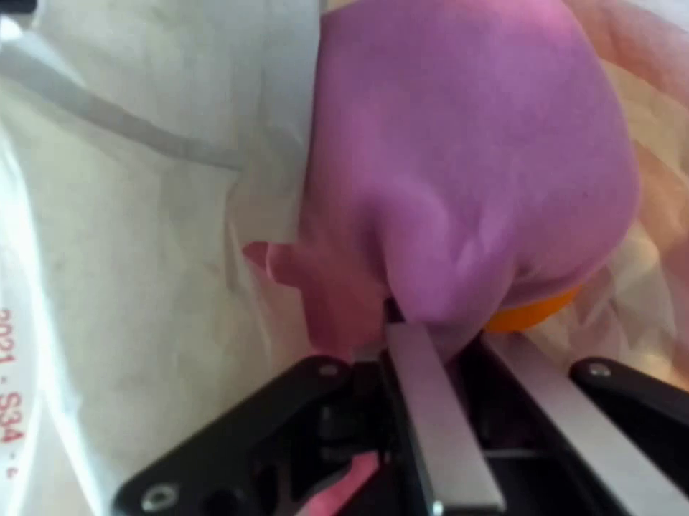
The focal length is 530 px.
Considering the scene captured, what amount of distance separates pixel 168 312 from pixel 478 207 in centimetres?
7.6

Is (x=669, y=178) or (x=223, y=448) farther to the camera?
(x=669, y=178)

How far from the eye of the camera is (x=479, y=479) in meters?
0.076

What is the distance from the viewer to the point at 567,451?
0.091m

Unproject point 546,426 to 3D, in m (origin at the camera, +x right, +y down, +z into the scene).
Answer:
(0.038, 0.032, 0.100)

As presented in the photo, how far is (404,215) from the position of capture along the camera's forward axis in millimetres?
130

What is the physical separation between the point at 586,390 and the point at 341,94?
94mm

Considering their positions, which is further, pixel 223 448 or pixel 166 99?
pixel 166 99

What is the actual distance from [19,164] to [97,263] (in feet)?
0.084

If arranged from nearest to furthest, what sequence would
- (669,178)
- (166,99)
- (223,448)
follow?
(223,448)
(166,99)
(669,178)

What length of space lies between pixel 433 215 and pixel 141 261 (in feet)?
0.225

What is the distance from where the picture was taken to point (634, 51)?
189mm

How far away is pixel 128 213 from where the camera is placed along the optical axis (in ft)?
0.386

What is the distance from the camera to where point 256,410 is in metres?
0.100

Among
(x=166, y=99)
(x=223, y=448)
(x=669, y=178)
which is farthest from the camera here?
(x=669, y=178)

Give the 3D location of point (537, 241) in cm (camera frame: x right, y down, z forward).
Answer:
(4.6, -0.4, 12.7)

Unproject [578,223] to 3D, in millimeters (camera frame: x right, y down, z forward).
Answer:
(57, -8, 129)

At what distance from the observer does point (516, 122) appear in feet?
0.430

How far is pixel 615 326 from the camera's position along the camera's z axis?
18.5 centimetres

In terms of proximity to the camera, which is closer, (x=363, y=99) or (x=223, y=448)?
(x=223, y=448)

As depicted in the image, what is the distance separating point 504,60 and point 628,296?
100 millimetres

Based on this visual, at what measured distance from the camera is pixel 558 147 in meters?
0.130

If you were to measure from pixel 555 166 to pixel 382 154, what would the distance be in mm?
42
